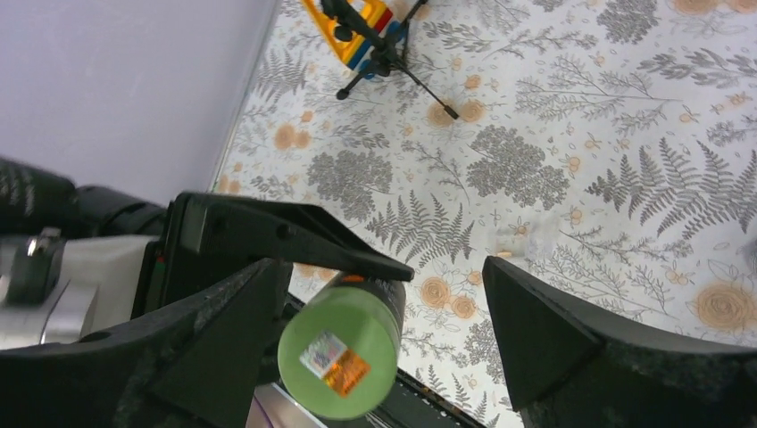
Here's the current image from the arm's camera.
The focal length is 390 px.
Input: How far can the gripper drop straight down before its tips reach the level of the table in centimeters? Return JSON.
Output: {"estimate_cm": 34.8}
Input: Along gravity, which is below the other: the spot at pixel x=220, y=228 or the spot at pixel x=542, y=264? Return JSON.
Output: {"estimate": "spot at pixel x=542, y=264"}
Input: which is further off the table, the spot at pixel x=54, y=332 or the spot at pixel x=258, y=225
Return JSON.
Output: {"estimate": "spot at pixel x=54, y=332"}
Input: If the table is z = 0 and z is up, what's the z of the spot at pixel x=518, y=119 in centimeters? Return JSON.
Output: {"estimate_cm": 0.0}
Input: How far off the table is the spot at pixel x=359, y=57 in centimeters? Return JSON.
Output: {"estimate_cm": 3.9}
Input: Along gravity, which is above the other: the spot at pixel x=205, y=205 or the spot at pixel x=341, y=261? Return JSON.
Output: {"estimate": "spot at pixel x=205, y=205"}
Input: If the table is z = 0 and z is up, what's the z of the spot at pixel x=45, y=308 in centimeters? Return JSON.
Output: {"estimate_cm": 42.5}
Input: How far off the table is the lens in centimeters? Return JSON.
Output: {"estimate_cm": 47.9}
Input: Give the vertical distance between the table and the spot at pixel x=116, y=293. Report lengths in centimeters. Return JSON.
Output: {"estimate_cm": 39.4}
